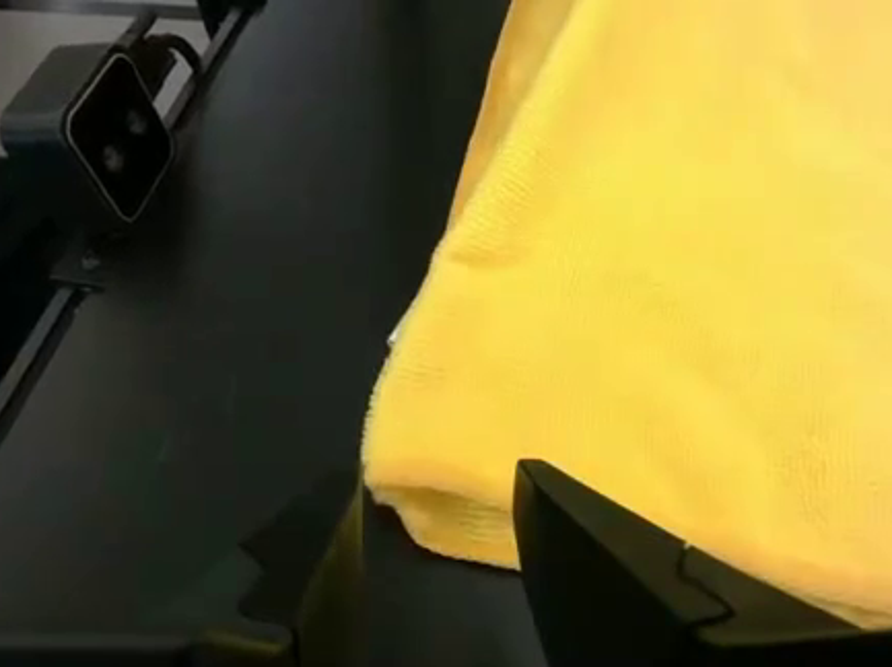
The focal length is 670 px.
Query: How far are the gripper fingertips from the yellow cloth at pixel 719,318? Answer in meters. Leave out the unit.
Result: 0.111
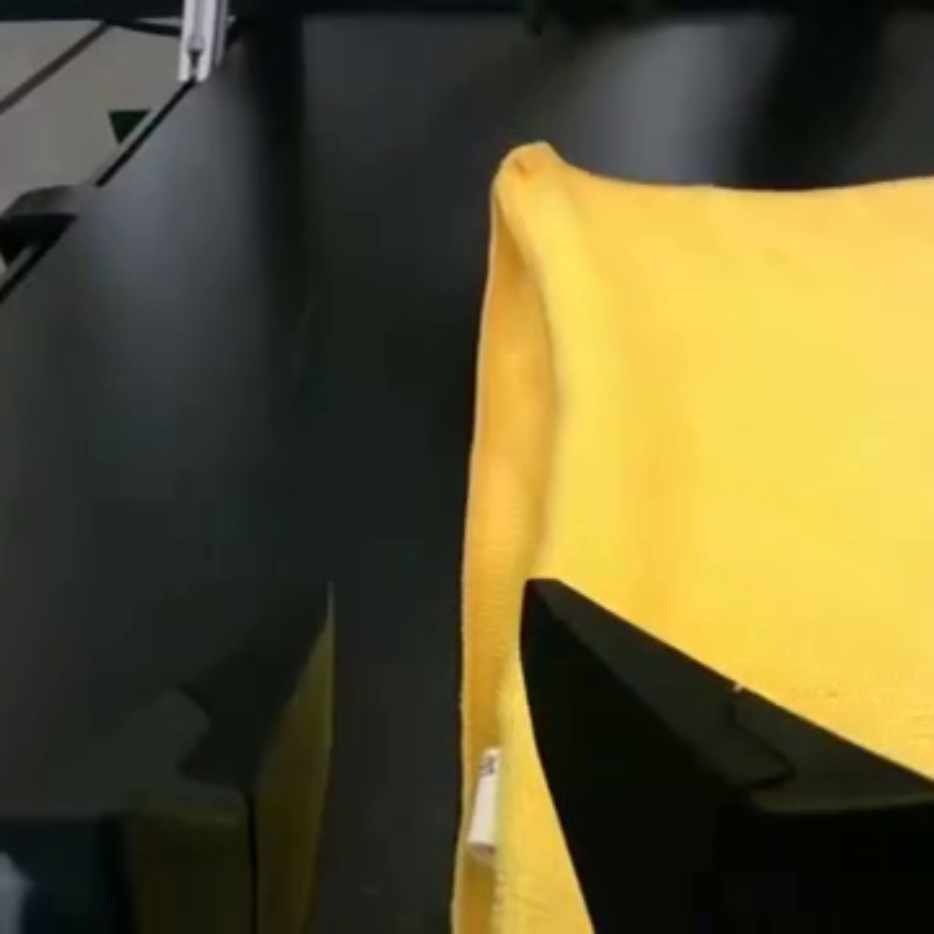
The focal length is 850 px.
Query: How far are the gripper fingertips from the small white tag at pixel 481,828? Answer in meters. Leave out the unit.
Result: 0.079
